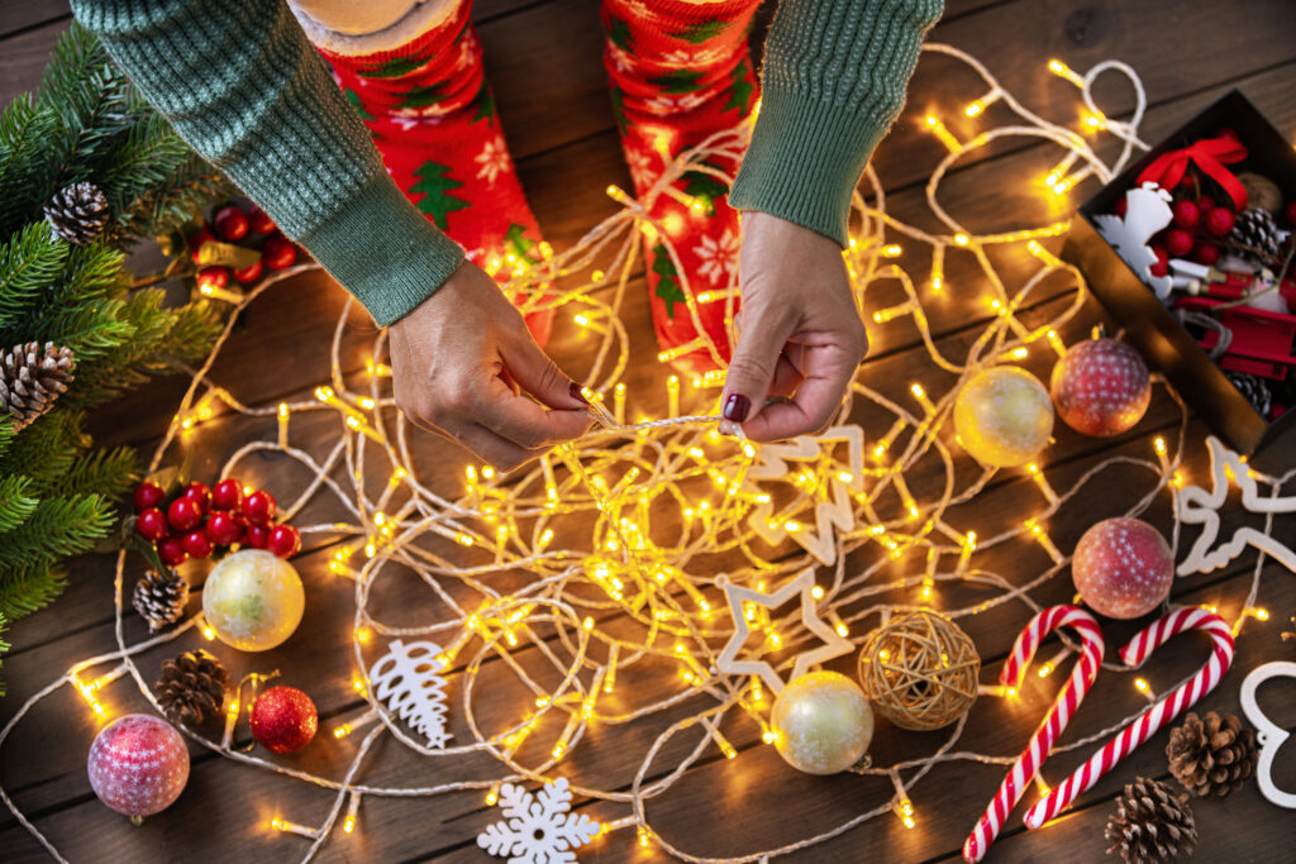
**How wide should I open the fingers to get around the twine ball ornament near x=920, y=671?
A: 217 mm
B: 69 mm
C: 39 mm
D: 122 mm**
B

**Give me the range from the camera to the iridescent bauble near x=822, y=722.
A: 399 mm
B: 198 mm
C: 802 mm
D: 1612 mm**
C

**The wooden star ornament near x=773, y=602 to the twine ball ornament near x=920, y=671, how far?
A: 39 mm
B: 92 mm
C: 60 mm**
B

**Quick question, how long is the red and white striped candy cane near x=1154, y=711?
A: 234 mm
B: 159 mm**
B

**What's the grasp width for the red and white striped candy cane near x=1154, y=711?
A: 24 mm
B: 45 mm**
B

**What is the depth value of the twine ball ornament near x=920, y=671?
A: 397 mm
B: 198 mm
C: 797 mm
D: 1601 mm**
C

